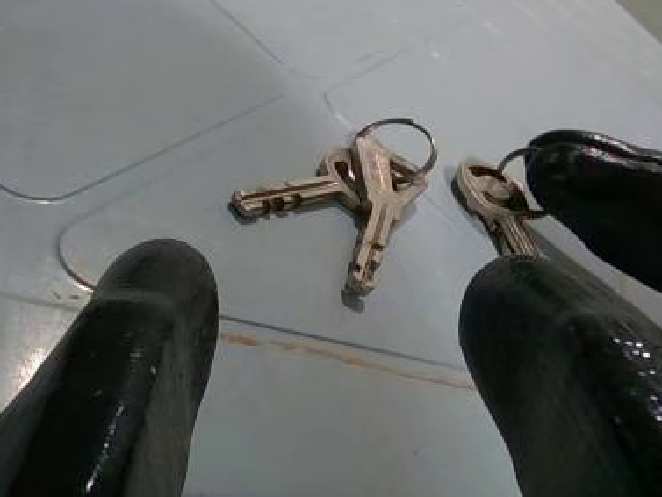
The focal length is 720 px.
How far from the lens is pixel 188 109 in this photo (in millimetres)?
167

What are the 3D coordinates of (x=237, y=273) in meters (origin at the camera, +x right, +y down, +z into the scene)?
(-0.018, 0.005, 0.135)

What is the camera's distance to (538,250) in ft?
0.69

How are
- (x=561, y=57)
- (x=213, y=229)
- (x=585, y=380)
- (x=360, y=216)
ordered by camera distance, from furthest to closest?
(x=561, y=57)
(x=360, y=216)
(x=213, y=229)
(x=585, y=380)

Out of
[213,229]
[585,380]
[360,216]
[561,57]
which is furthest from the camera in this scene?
[561,57]

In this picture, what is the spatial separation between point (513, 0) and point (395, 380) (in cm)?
44.0

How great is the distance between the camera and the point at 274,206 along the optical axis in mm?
158

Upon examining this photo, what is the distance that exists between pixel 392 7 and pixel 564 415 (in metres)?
0.28

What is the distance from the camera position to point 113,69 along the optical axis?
16.3 centimetres

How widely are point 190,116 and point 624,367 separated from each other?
0.395 feet

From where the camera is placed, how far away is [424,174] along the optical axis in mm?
197

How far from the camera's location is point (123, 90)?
159 mm

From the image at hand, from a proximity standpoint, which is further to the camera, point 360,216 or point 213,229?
point 360,216

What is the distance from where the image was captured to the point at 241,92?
187mm

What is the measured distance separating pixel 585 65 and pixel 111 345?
0.44 metres

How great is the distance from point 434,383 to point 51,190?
82 mm

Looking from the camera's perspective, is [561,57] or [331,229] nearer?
[331,229]

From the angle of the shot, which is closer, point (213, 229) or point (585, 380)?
point (585, 380)

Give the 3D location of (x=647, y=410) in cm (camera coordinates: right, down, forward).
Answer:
(2.8, 1.4, 6.6)

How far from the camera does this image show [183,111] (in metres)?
0.17

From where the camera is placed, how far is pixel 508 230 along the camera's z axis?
0.21m

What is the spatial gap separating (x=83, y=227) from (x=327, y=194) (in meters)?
0.06

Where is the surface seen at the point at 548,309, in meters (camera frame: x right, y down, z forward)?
(0.025, 0.007, 0.085)
